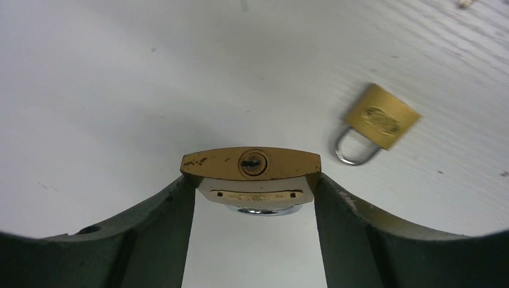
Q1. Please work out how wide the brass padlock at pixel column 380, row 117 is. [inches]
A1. approximately 1.5 inches

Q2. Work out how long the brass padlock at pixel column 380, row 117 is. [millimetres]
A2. approximately 58 millimetres

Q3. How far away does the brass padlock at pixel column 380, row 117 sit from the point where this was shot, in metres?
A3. approximately 0.170 metres

